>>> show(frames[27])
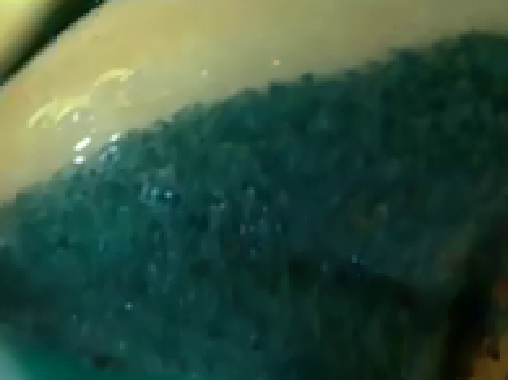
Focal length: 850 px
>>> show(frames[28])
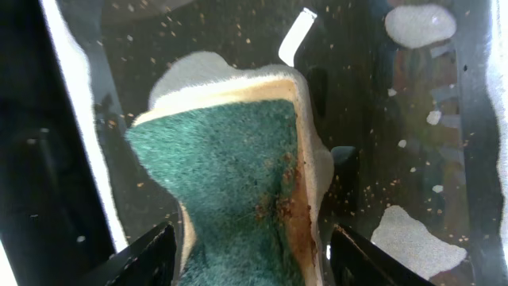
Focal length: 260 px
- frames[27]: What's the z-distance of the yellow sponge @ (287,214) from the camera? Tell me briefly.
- 7.6 cm, roughly.
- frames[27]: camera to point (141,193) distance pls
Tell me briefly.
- The depth is 8.0 cm.
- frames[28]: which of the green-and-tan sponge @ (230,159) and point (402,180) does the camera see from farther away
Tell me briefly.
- Point (402,180), I'd say.
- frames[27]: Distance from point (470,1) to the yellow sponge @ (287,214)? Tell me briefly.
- Best guess: 2.6 cm.
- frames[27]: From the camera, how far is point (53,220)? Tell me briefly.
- I'd say 8.4 cm.
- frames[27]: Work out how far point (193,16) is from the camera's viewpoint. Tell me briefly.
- 8.2 cm or so.
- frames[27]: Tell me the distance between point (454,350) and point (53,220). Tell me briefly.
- approx 4.0 cm
